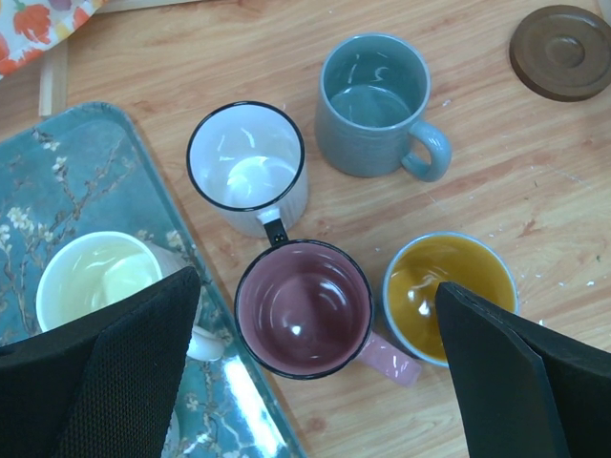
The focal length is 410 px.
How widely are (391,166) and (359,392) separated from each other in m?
0.204

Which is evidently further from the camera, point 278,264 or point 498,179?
point 498,179

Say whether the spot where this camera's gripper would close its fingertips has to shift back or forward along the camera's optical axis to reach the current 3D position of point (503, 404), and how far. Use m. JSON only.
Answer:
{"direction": "back", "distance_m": 0.057}

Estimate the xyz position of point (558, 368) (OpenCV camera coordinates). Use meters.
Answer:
(0.045, 0.025, 0.071)

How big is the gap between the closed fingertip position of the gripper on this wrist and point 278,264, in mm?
151

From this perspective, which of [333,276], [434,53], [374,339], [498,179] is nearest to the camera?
[374,339]

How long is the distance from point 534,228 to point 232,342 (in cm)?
29.6

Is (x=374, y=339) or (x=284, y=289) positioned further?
(x=284, y=289)

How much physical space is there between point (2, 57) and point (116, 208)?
16.0cm

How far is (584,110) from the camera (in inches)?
15.97

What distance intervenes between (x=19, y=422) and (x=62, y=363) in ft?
0.038

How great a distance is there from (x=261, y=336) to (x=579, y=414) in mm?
249

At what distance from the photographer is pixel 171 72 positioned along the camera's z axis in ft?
1.447

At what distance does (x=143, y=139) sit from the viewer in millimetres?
423

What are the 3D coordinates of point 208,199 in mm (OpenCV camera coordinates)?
(-70, -21, 299)

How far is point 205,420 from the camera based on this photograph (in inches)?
13.61

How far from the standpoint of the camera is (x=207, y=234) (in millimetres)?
394

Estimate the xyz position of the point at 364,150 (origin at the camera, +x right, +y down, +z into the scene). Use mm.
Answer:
(50, -67, 348)

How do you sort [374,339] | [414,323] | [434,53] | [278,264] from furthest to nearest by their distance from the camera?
[434,53] > [414,323] > [278,264] > [374,339]

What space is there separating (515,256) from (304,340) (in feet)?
0.681

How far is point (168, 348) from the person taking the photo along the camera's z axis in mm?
122

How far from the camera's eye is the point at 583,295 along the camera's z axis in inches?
14.18

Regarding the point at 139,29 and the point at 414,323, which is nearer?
the point at 414,323

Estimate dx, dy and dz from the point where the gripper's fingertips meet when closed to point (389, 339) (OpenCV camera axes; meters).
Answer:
(0.058, 0.061, 0.151)

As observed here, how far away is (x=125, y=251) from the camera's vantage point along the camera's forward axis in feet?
1.129

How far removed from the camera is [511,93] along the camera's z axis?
41.5 centimetres

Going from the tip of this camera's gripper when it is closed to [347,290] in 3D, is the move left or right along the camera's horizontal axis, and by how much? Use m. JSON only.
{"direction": "right", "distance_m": 0.031}
